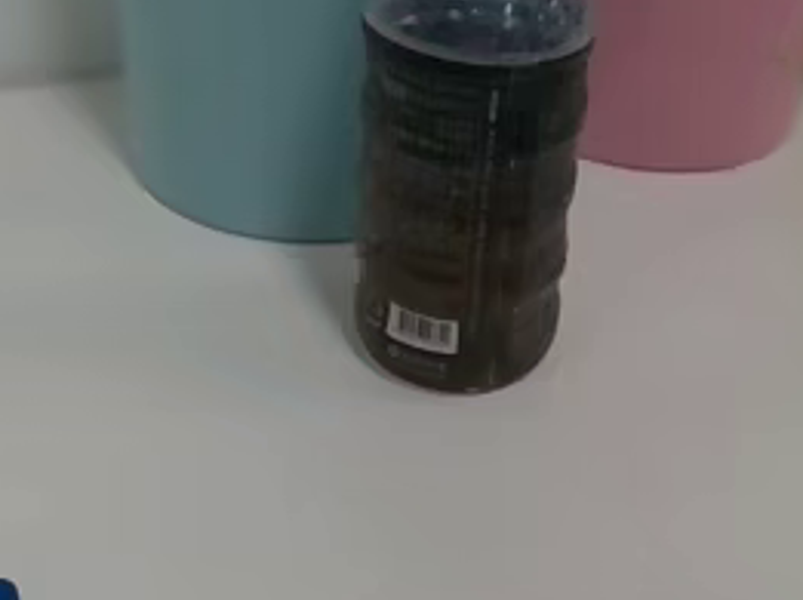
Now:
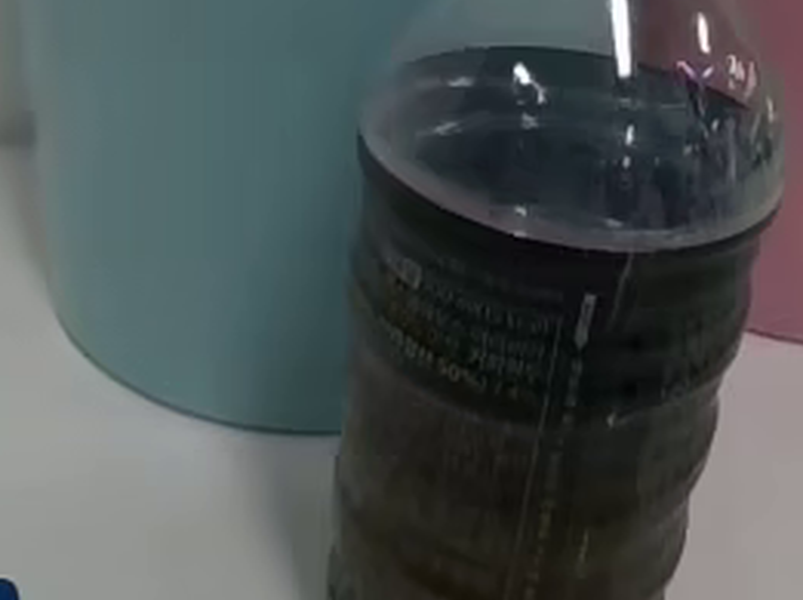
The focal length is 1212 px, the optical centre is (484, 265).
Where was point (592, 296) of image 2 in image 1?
[496, 92]
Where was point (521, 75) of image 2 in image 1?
out of view
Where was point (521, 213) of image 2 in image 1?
[453, 50]
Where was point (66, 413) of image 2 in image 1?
[162, 242]
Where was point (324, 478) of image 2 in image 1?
[338, 266]
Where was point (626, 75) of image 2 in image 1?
out of view
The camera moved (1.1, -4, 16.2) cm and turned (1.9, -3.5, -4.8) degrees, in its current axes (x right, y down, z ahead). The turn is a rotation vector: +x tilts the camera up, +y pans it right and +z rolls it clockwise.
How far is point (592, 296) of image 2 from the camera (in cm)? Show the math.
Match in image 1: (496, 92)
Lens distortion: small
With the camera's turn undone = (496, 92) rotated by (-1.9, 3.5, 4.8) degrees = (583, 137)
Shift in y = 137 - 296 = -159 px
Pixels from centre = 137 - 265 = -128 px
Depth = (focal length · move down - pixels from centre · move ahead) / shift = (1212 · (-4) - (-128) · 16.2) / (-159) = (-4848 - (-2073.6)) / (-159) = -2774.4 / (-159) = 17.4 cm
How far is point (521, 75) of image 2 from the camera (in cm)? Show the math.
Match in image 1: out of view, so can't triangulate
Depth by eye ≈ 17.0 cm
